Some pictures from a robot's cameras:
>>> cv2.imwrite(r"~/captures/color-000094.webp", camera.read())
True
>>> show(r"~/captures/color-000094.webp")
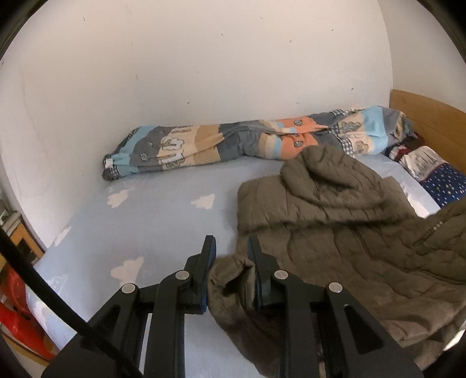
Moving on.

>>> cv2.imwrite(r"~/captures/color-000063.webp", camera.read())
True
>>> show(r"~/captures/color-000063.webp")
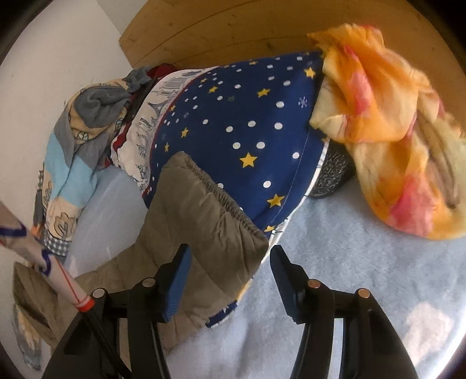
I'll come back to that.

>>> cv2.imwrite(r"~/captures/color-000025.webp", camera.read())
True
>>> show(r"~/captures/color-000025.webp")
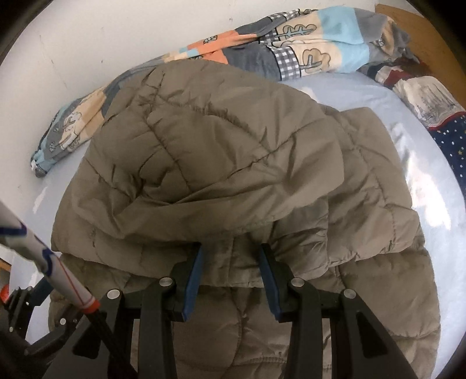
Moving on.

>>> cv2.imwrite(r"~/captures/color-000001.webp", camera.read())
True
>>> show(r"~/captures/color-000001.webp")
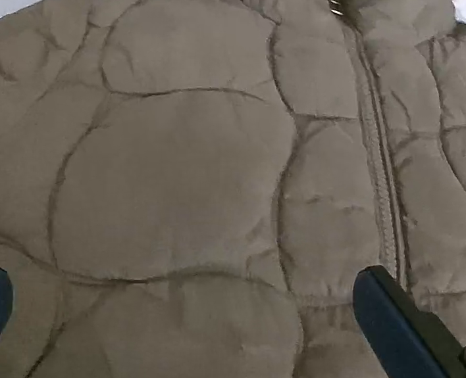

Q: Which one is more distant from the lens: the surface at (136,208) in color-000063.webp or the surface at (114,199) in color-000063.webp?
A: surface at (114,199) in color-000063.webp
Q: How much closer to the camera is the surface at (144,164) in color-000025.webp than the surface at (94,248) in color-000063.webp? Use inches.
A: 8.6
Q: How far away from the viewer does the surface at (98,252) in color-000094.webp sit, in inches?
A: 15.3
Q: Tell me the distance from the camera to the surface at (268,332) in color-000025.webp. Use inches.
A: 4.0
